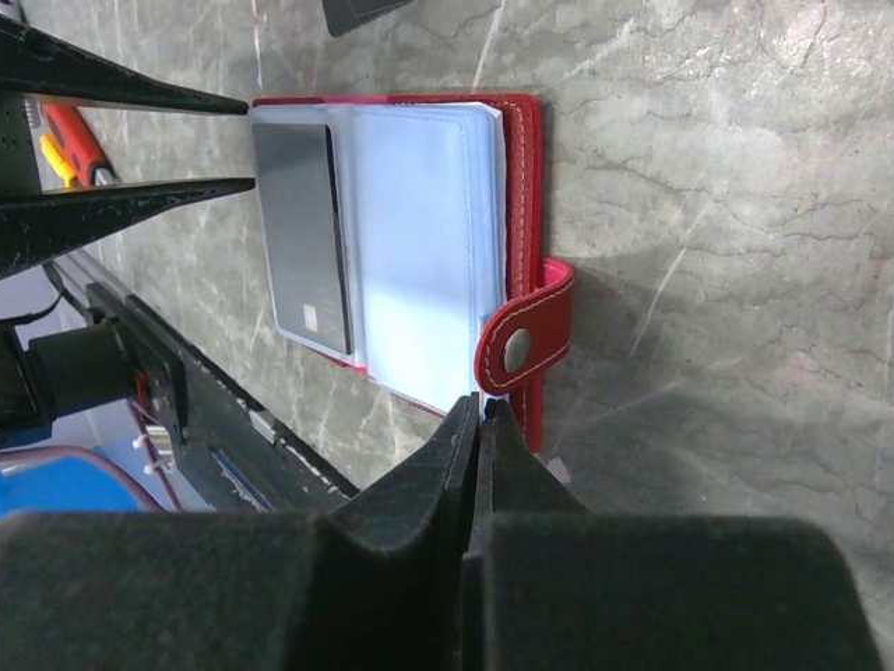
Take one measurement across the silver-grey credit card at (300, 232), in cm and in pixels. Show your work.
Physical size ≈ 8.5 cm
Edges: (290, 125), (312, 342)
Apparent size = √((312 - 290)² + (342 - 125)²) = 218 px
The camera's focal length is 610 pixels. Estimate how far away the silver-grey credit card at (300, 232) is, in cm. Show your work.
Depth = focal length · physical size / apparent size = 610 · 8.5 / 218 = 23.8 cm
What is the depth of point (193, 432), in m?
0.433
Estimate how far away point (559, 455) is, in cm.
18.0
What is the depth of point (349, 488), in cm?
28.8
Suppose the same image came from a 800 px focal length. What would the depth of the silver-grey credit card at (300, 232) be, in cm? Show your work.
Depth = focal length · physical size / apparent size = 800 · 8.5 / 218 = 31.2 cm
